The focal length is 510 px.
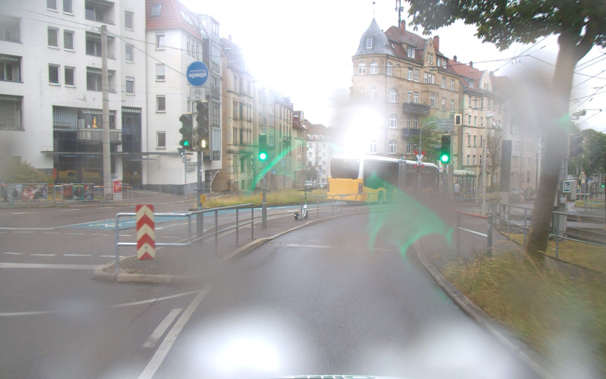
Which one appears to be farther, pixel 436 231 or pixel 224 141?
pixel 224 141

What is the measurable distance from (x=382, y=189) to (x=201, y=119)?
24612mm

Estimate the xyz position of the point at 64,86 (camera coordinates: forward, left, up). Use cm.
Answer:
(4078, 1951, 759)

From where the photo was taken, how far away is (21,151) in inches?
1514

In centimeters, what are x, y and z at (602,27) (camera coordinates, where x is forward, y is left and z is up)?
(678, -392, 202)

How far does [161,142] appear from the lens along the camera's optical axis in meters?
53.7

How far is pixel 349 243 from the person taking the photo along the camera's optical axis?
13.4 meters

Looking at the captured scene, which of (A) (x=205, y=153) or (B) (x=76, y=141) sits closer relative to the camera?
(B) (x=76, y=141)

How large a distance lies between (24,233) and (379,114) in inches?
2213

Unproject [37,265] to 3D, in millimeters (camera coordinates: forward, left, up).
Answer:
(8907, 4725, -1308)

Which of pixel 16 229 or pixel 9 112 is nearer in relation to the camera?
pixel 16 229

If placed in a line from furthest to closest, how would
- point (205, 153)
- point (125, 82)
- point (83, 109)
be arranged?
point (205, 153) → point (125, 82) → point (83, 109)

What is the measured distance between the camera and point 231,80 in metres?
63.7

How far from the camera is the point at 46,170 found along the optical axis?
40.0 m

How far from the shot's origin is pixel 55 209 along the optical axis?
26316 millimetres

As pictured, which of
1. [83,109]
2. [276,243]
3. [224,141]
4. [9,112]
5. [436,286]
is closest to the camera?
[436,286]

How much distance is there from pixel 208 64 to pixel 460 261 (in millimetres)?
7419

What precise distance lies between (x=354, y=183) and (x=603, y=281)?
93.8ft

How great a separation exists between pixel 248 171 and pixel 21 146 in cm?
3758

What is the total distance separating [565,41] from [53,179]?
131 feet

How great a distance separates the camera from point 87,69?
139ft

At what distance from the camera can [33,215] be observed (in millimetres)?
20803

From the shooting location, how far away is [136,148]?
47083mm
